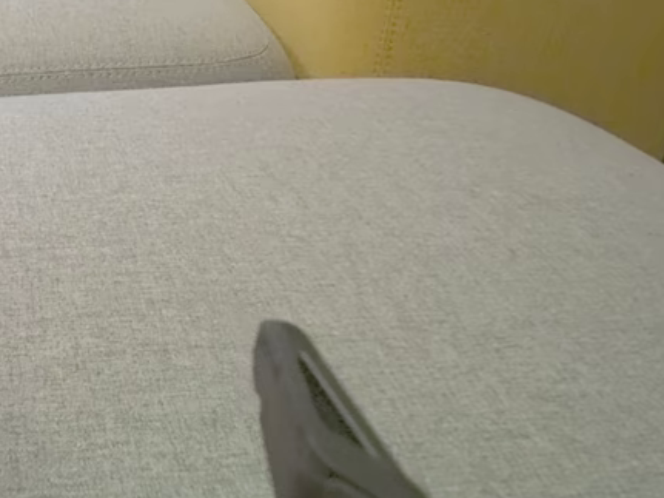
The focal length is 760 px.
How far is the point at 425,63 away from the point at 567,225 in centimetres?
31.6

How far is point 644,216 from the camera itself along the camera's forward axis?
38.4cm

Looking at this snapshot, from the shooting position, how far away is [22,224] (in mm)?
282

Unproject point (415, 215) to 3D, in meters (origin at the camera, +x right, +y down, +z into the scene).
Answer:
(0.032, -0.014, 0.343)

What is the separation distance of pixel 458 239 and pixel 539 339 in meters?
0.062

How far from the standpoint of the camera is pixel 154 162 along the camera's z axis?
1.144ft

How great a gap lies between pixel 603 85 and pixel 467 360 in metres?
0.496

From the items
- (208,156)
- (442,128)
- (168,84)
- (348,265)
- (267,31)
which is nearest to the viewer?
(348,265)

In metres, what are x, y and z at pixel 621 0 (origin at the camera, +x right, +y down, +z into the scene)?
(0.207, -0.185, 0.665)

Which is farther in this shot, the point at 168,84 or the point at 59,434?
the point at 168,84

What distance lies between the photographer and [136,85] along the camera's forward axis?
1.991 feet

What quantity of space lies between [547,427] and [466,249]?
0.309ft

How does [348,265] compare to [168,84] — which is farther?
[168,84]

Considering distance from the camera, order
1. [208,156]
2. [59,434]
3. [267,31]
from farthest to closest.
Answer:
[267,31] → [208,156] → [59,434]

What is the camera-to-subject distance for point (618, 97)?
71.8 cm

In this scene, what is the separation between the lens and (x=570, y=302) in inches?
12.10

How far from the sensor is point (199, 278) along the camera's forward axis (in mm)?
275

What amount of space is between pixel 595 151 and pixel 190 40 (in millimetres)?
332

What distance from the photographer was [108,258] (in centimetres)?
27.5

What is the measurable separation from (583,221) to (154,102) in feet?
0.725

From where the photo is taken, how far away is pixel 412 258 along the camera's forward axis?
0.313 metres

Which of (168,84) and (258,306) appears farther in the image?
(168,84)

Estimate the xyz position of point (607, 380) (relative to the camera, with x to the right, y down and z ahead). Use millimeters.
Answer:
(84, 42, 274)
